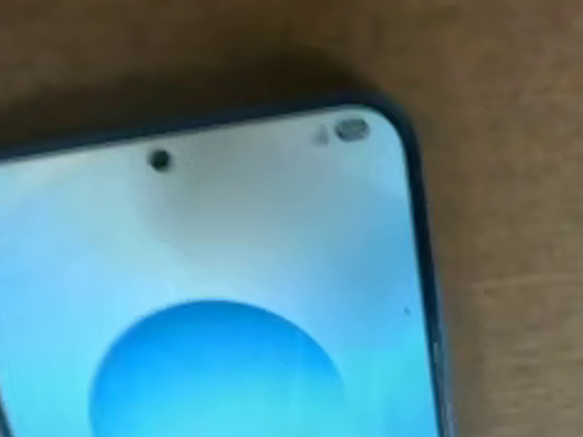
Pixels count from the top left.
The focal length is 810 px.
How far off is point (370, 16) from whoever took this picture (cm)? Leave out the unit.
12.3
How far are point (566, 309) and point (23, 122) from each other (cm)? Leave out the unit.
9.4
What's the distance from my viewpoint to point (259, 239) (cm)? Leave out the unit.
12.3
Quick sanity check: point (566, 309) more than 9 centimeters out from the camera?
yes
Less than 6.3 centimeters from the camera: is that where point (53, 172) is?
no
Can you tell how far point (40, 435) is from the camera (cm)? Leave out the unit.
13.6
